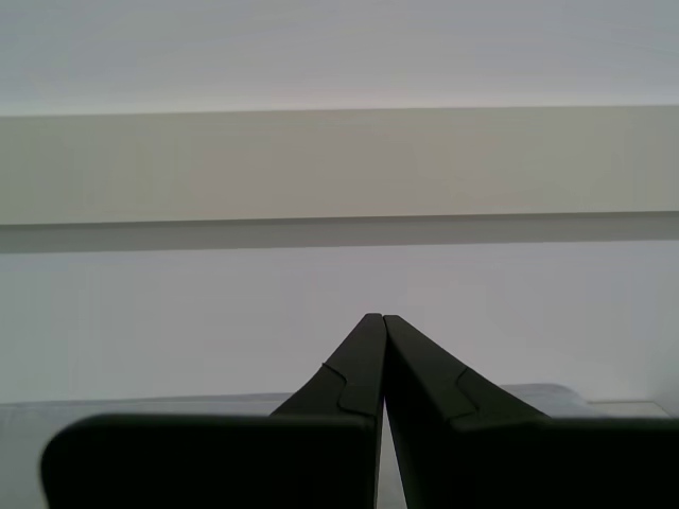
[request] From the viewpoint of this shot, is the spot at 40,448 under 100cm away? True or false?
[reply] true
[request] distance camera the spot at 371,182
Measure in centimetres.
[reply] around 46cm
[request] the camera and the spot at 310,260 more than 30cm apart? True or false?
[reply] true
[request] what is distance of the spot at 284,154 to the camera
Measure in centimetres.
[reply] around 45cm
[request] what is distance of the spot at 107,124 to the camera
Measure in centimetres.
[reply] around 44cm
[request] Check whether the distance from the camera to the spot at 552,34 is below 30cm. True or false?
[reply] false
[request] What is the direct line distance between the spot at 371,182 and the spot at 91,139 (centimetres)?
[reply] around 31cm
